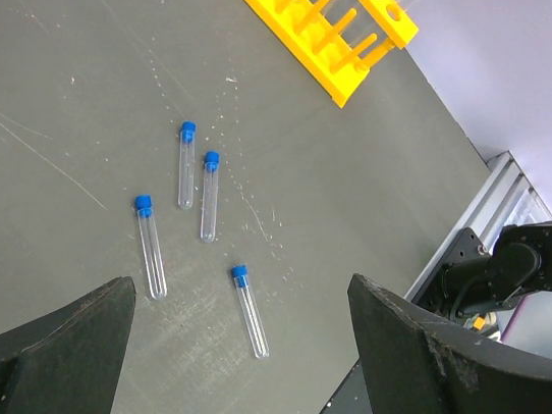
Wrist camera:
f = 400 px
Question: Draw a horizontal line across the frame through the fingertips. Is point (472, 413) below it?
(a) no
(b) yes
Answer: b

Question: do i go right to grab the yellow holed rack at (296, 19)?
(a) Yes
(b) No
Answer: a

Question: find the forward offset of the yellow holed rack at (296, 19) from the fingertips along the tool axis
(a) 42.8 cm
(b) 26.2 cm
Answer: a

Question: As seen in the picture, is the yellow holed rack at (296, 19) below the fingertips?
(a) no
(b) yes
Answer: a

